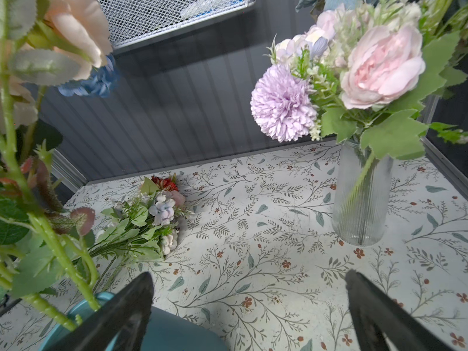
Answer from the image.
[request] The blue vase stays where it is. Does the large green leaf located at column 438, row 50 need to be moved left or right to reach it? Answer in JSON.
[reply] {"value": "left"}
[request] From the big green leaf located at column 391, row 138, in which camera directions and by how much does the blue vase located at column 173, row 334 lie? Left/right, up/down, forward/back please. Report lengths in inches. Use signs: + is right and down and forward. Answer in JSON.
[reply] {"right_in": -7.6, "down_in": 7.0, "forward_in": 1.3}
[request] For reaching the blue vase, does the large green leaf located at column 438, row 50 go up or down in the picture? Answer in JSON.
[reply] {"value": "down"}
